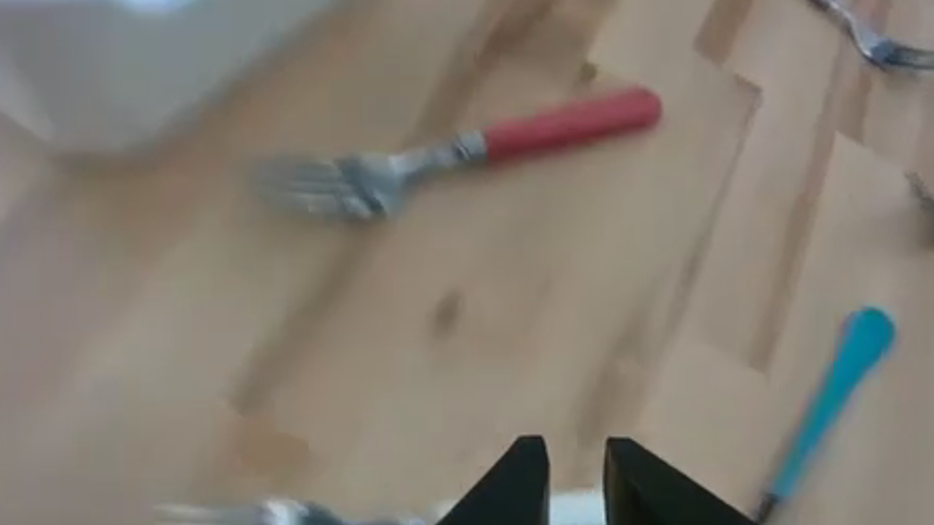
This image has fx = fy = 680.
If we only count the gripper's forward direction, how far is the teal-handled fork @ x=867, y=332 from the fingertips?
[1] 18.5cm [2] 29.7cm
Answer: [1] 18.5cm
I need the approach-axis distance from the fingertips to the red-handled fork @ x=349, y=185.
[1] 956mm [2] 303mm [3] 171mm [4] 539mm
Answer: [3] 171mm
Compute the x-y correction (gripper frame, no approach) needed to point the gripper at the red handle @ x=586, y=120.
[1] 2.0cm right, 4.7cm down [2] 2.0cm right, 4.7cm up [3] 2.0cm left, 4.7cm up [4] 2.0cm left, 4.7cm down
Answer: [2] 2.0cm right, 4.7cm up
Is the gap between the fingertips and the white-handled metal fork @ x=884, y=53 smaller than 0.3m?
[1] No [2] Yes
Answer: [1] No
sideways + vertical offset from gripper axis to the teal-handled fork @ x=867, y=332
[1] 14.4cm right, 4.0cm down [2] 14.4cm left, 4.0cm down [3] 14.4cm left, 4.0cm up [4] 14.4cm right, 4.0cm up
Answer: [1] 14.4cm right, 4.0cm down
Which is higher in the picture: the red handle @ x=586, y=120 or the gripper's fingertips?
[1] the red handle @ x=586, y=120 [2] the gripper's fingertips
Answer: [1] the red handle @ x=586, y=120
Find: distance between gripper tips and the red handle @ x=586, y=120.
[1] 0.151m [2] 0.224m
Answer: [2] 0.224m
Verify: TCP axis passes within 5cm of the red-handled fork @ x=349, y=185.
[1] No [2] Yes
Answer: [1] No
